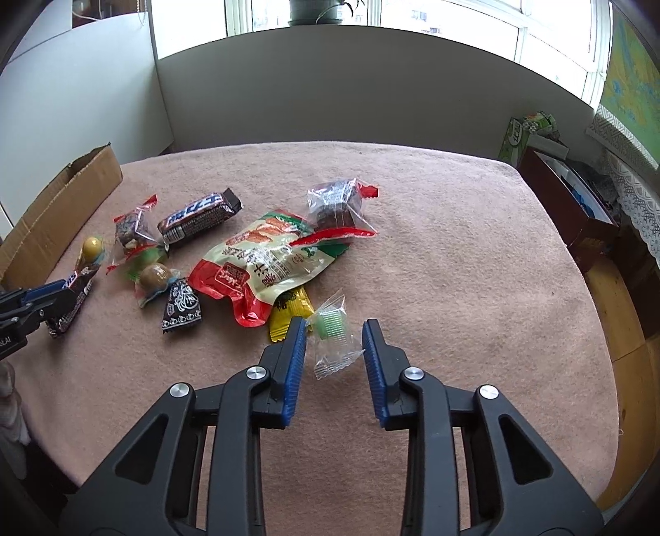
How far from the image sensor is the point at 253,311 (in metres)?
0.131

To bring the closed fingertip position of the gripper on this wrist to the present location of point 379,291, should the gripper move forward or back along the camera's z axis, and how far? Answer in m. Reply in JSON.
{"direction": "forward", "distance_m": 0.025}

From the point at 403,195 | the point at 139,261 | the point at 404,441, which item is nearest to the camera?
the point at 404,441

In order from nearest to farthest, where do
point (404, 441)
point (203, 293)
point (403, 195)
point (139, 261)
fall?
1. point (404, 441)
2. point (203, 293)
3. point (139, 261)
4. point (403, 195)

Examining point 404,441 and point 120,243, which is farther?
point 120,243

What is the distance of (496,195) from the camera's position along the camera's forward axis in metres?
0.228

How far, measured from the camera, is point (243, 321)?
0.411ft

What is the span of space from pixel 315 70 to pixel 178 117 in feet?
1.526

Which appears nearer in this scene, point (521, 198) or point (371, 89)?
point (521, 198)

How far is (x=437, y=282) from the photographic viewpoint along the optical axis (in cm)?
15.8

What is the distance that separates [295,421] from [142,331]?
115mm

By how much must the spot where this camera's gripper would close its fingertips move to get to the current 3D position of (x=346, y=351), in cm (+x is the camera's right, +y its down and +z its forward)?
(0.6, 0.8, -1.2)

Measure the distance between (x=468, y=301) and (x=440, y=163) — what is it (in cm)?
18.7

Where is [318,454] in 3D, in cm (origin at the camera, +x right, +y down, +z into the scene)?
(-0.6, 8.9, 9.2)

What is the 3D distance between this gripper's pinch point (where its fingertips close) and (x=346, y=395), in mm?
35

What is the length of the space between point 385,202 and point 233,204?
0.425 ft

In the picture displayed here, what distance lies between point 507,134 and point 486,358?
78.3 cm

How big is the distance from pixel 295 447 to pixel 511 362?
0.425ft

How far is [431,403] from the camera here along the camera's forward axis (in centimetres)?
6.1

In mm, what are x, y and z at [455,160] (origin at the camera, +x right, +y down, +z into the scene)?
(155, -125, 272)

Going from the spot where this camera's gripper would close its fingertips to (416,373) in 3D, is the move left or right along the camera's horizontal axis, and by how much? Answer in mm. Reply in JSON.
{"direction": "right", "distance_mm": 27}

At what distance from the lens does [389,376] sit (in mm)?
76

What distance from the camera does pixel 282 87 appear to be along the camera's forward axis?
569mm

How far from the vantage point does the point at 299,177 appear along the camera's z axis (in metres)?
0.240

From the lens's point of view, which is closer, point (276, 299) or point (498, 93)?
point (276, 299)

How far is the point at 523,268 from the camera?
0.163 m

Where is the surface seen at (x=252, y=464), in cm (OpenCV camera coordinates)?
(-1.9, 4.8, 4.3)
